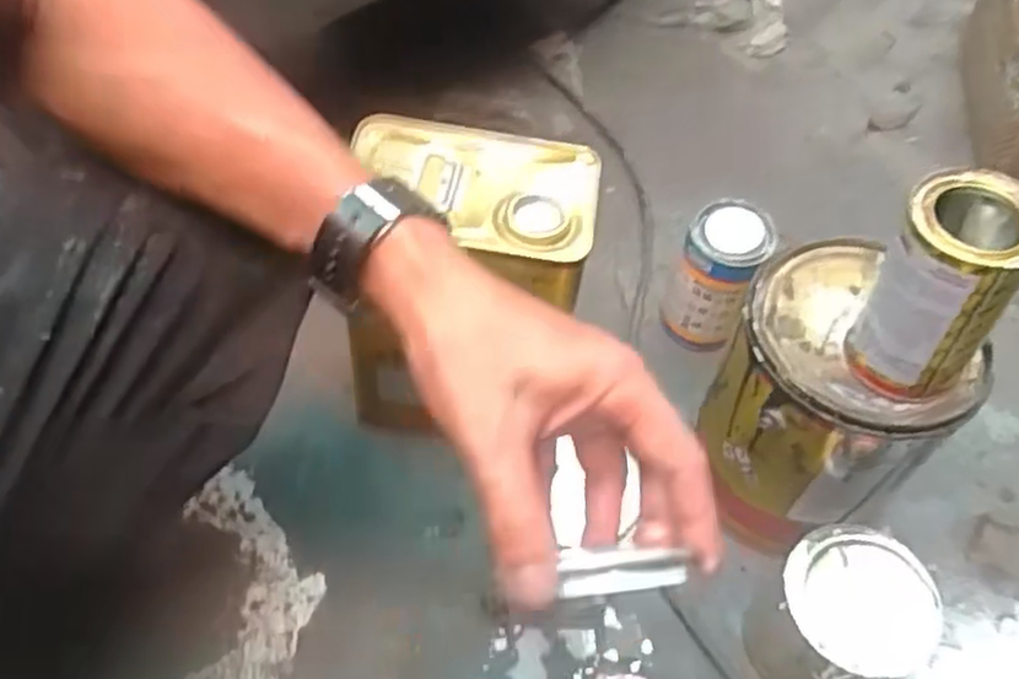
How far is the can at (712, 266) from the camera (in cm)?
75.7
